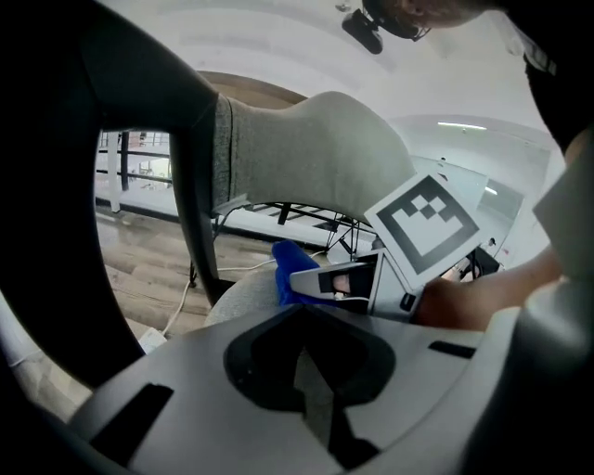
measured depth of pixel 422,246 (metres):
0.07
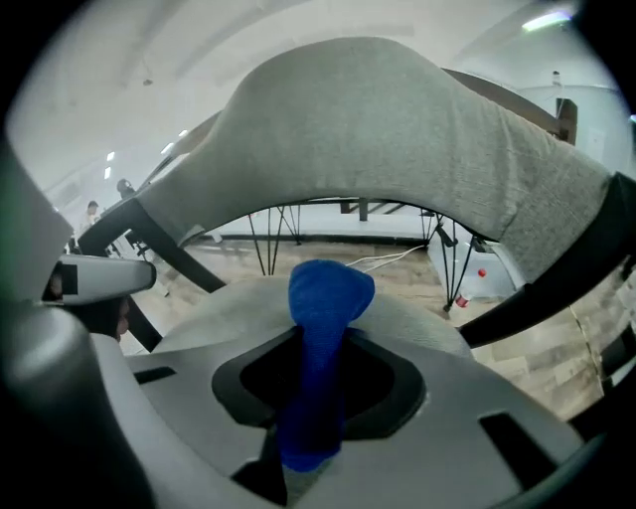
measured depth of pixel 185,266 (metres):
0.21
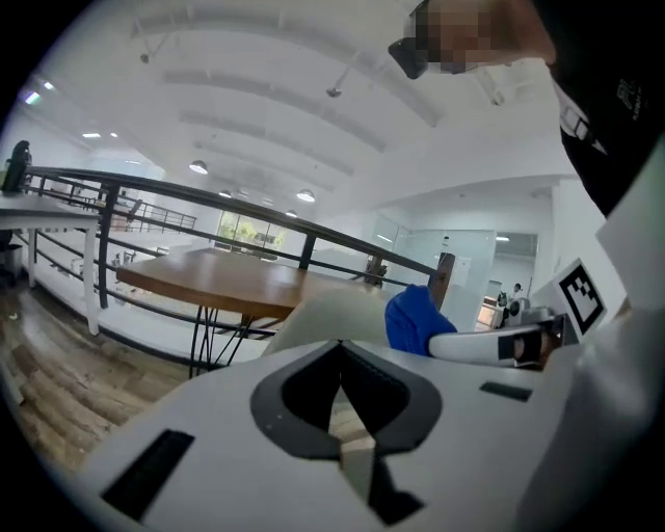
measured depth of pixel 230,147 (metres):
3.31
